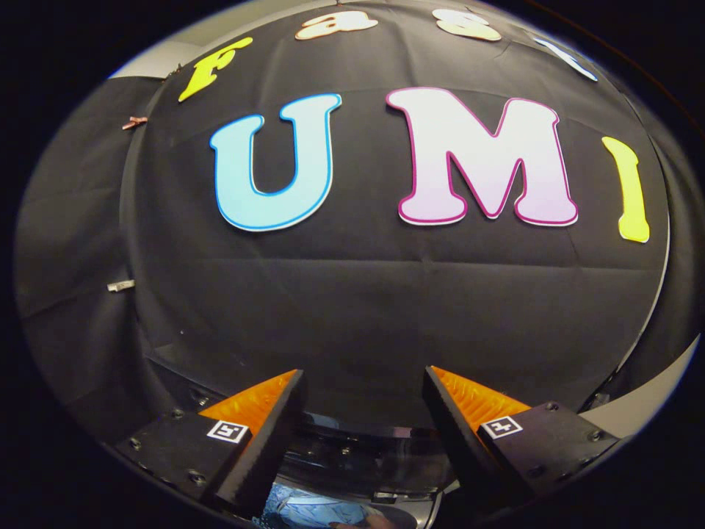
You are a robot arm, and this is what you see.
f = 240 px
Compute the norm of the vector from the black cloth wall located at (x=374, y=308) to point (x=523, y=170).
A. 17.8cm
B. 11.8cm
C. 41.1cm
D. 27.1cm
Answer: C
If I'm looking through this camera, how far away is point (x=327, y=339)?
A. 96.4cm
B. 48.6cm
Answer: B
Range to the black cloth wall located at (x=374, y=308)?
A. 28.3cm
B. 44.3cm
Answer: B
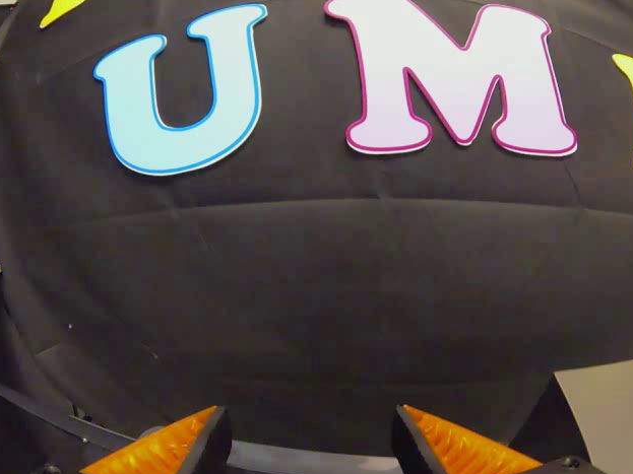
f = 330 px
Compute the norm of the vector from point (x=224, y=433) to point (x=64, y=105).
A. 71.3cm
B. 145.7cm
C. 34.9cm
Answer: A
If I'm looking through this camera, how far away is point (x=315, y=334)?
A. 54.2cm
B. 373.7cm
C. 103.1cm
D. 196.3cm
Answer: A
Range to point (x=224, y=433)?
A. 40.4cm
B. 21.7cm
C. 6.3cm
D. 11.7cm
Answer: D
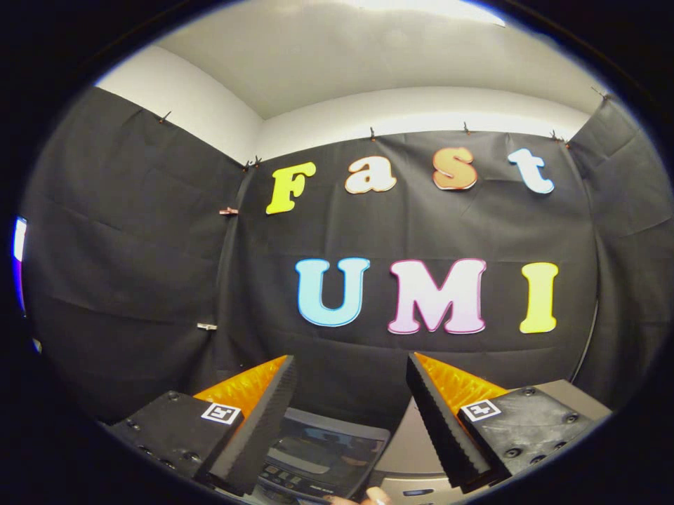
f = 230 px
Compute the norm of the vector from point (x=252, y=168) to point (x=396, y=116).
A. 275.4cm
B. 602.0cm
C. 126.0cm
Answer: C
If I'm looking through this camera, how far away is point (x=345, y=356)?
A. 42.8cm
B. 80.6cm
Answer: B
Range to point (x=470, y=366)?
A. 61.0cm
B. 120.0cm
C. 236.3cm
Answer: A
